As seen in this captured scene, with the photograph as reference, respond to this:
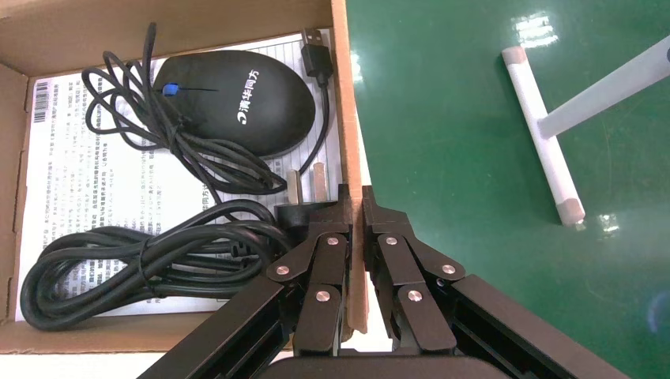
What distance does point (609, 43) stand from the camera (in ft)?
2.62

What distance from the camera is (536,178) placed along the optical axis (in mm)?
763

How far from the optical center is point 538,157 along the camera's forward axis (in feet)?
2.52

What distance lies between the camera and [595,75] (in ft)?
2.60

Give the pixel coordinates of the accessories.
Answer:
[197, 158]

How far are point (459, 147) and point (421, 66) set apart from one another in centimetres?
21.0

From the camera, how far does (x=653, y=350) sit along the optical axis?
70.7cm

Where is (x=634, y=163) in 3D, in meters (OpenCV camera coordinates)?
(0.657, -0.067, 0.753)

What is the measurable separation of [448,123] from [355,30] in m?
0.31

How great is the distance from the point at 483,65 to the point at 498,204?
0.33m

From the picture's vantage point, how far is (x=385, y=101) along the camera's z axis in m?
0.79

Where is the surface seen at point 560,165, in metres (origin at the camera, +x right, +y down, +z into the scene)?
(0.485, -0.061, 0.743)

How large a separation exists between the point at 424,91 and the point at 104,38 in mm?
695

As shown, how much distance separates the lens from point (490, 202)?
2.483 feet

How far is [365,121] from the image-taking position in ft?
2.58
